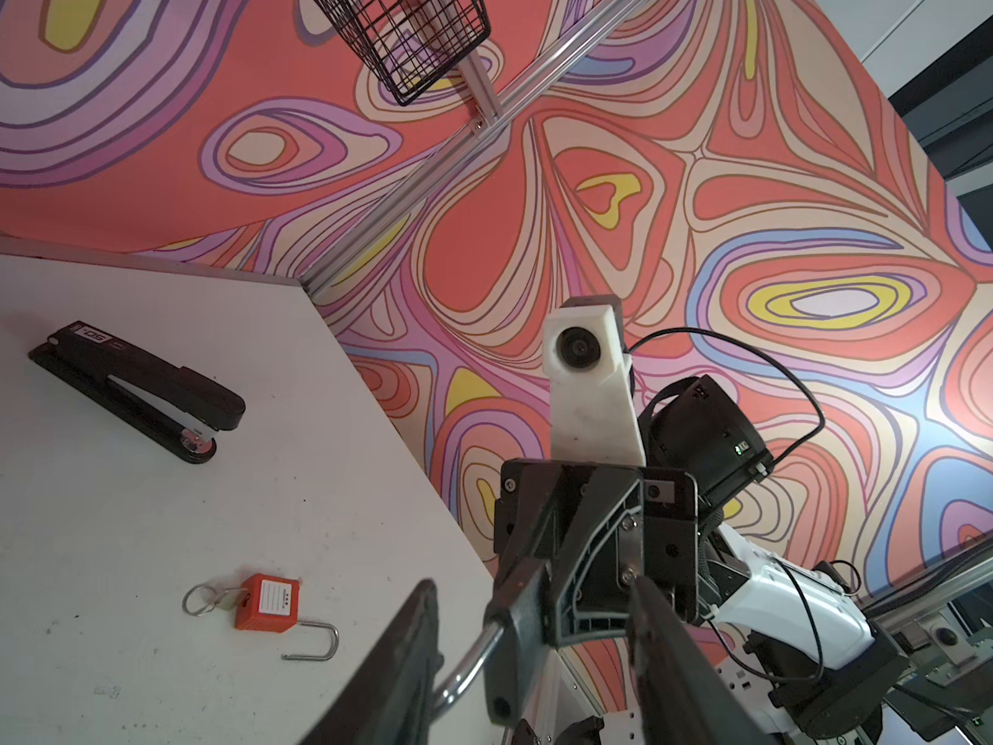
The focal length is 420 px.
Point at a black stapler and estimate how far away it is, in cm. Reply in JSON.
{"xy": [180, 407], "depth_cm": 38.8}
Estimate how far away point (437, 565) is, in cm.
63.8
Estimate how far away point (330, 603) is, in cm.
45.3
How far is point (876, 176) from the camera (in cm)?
64.8
